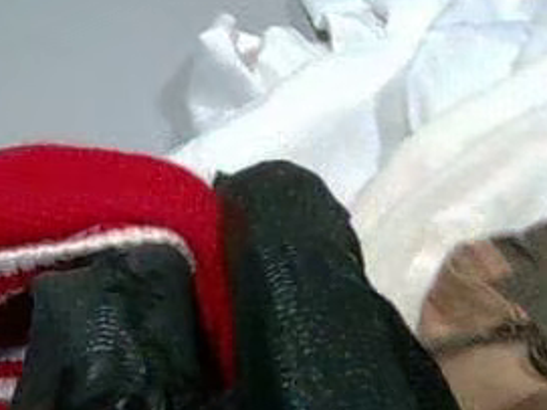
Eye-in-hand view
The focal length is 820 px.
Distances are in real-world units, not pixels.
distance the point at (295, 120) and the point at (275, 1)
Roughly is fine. 22 centimetres
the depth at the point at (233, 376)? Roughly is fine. 7 centimetres
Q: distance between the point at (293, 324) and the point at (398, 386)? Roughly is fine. 1 centimetre
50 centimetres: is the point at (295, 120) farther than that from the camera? no
